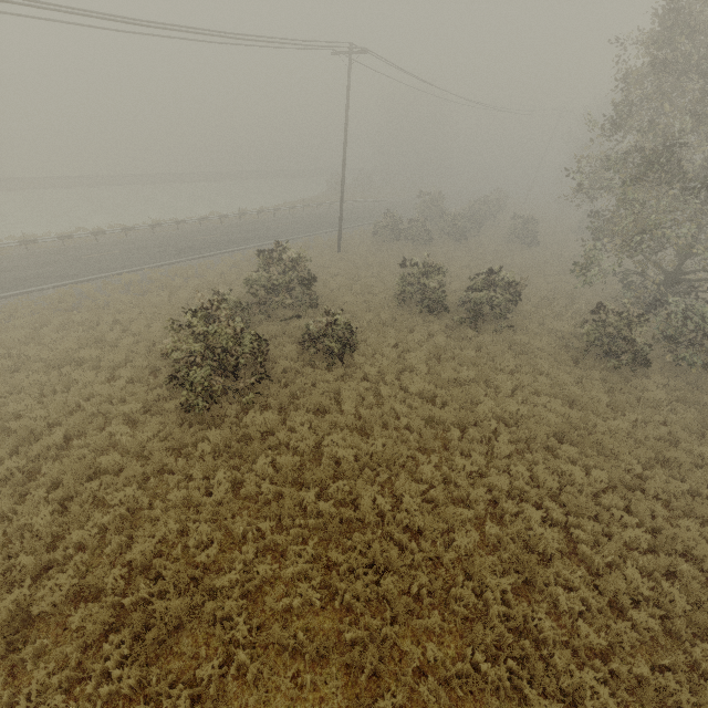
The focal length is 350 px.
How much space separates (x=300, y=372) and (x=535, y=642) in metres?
10.2

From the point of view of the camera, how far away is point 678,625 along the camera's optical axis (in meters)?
6.96

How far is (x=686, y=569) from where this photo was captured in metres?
7.84

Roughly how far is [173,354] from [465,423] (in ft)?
30.6

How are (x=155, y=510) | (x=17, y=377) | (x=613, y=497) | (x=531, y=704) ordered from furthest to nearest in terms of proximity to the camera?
(x=17, y=377) → (x=613, y=497) → (x=155, y=510) → (x=531, y=704)

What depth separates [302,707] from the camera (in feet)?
19.4

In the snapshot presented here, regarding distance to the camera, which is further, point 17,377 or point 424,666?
point 17,377

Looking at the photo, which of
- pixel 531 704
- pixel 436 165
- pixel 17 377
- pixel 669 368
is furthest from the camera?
pixel 436 165

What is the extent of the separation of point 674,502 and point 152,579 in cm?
1298

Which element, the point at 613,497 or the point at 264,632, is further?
the point at 613,497

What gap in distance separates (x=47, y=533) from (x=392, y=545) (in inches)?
300

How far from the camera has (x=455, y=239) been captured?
3119 cm

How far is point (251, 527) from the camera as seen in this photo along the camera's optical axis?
827cm

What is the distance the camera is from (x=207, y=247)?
25.8m

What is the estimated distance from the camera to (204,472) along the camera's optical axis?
368 inches

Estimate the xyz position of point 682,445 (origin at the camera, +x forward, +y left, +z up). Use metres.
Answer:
(11.22, -10.39, -2.89)

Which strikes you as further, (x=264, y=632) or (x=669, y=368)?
(x=669, y=368)

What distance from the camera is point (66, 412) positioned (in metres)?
11.1

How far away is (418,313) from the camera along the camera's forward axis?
18875mm

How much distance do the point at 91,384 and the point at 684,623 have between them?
659 inches

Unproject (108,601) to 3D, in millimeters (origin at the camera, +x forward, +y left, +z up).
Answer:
(6805, 4710, -4753)

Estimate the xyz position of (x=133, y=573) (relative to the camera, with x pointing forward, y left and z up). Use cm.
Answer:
(733, 457, -455)
